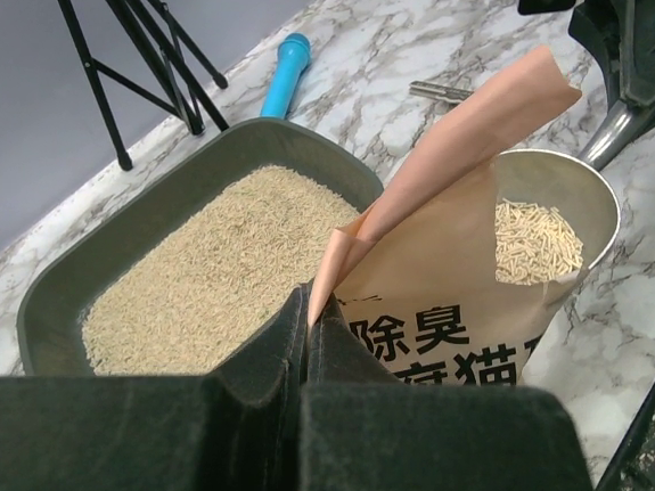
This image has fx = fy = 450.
Operator: distance from camera to the spot at pixel (288,171)? No need to be exact.
Robot: 54 centimeters
Operator: Report the depth value at the spot at pixel (244,6). No need to be exact.
Robot: 73 centimeters
Operator: Depth reading at the spot at pixel (57,34)? No need to be exact.
Robot: 58 centimeters
